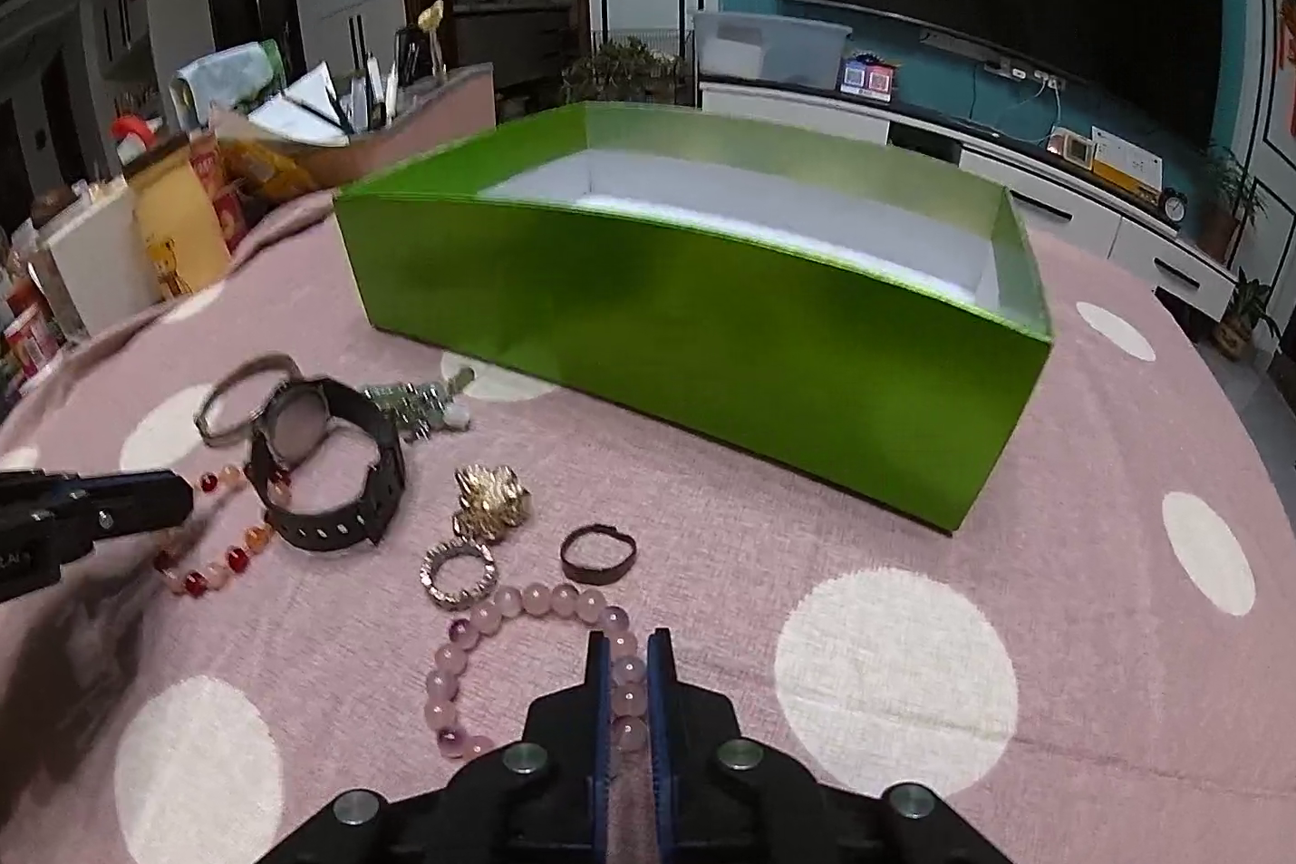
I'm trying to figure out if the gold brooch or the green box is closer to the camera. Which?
It looks like the green box is nearer.
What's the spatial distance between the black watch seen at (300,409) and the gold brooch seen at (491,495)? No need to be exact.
About 4 in, straight-line.
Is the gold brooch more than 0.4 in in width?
yep
